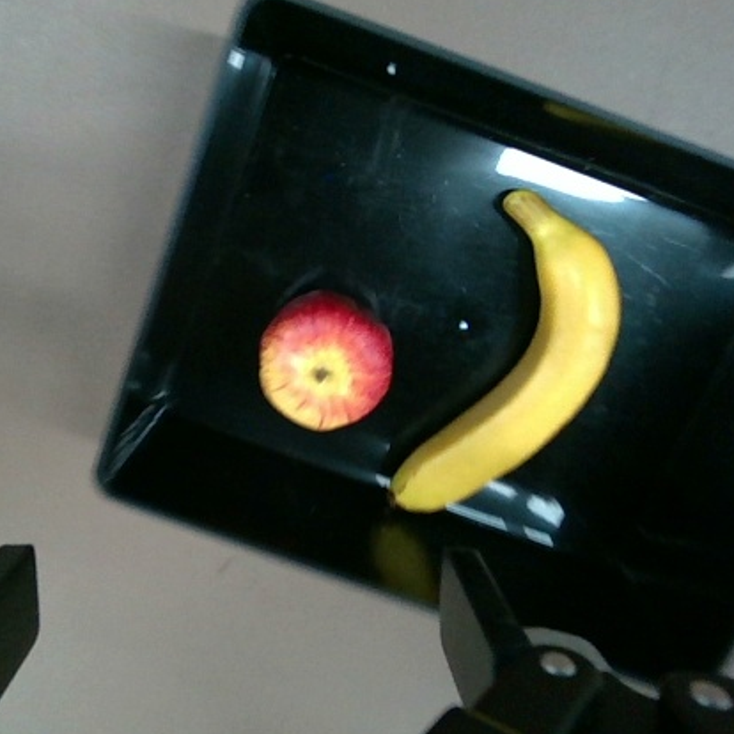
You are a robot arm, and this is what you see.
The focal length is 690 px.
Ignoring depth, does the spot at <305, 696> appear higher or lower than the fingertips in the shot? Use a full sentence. In the shot, the spot at <305, 696> appears lower than the fingertips.
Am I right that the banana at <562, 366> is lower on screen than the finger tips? No.
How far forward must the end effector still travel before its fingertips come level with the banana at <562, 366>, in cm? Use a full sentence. The along-axis distance from the fingertips to the banana at <562, 366> works out to 19.3 centimeters.
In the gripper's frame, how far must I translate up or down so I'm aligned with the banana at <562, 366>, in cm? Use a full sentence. The gripper's vertical error to the banana at <562, 366>, expressed in its own frame, is 2.4 centimeters up.
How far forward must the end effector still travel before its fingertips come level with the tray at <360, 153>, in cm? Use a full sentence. The along-axis distance from the fingertips to the tray at <360, 153> works out to 22.4 centimeters.
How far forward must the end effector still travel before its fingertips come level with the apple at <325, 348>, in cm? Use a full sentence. The along-axis distance from the fingertips to the apple at <325, 348> works out to 17.5 centimeters.
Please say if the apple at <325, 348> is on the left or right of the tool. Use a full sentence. Relative to the end effector, the apple at <325, 348> falls on the right.
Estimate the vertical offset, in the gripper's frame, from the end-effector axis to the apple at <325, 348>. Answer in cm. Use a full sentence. The TCP, moving up or down in gripper coordinates to center on the apple at <325, 348>, needs to go 3.6 centimeters up.
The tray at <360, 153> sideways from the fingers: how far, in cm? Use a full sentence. The lateral move that lines the hand up with the tray at <360, 153> is 5.3 centimeters to the right.
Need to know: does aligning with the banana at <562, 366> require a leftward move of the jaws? no
